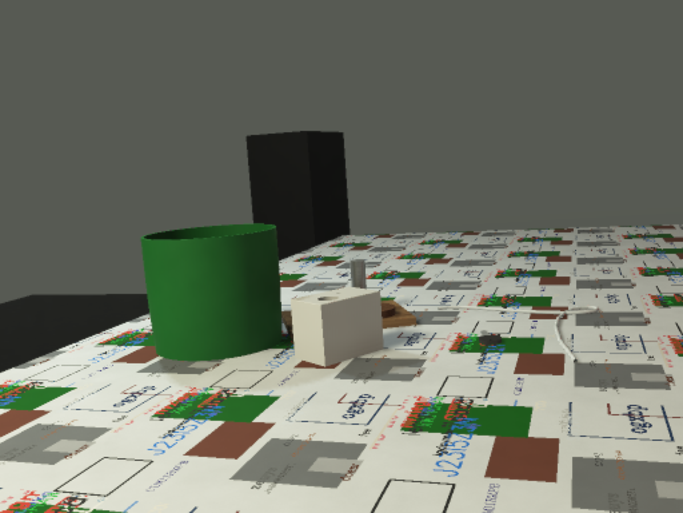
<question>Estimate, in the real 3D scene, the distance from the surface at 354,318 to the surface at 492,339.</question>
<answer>~142 mm.</answer>
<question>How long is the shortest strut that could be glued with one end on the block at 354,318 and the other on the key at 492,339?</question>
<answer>~97 mm.</answer>
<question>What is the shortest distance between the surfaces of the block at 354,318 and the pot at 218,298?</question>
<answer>~48 mm.</answer>
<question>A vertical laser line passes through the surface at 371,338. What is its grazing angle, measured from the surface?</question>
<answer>~0°.</answer>
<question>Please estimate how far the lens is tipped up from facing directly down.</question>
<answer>~82°.</answer>
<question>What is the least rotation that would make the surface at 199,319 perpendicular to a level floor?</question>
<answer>~2°.</answer>
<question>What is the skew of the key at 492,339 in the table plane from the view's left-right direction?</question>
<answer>~90°.</answer>
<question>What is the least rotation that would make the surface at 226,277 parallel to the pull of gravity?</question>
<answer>~1°.</answer>
